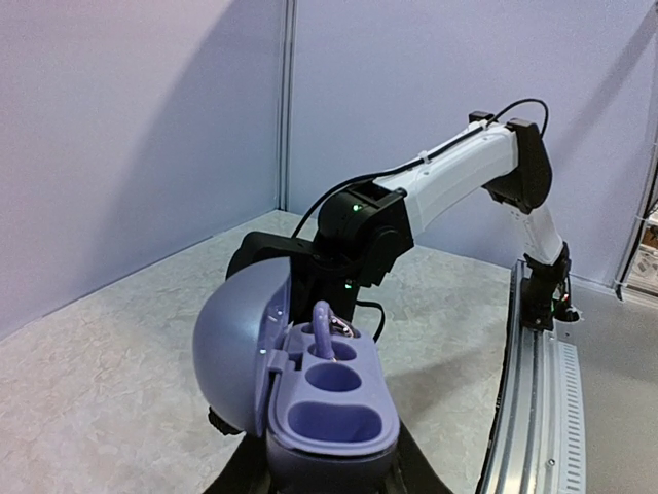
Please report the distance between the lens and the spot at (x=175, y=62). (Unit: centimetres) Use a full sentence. The z-distance from the camera to the spot at (x=175, y=62) is 63.7 centimetres.
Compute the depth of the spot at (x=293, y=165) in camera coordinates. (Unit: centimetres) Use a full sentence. In camera coordinates, the spot at (x=293, y=165) has a depth of 107.5 centimetres.
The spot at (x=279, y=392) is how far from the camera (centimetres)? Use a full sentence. In camera coordinates, the spot at (x=279, y=392) has a depth of 7.0 centimetres.
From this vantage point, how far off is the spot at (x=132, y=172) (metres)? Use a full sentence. Seen from the camera, the spot at (x=132, y=172) lies at a depth of 0.628 metres.
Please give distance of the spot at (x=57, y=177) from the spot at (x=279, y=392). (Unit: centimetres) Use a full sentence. Going straight from the spot at (x=57, y=177) to the spot at (x=279, y=392) covers 63.9 centimetres.
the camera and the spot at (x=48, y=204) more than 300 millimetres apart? yes
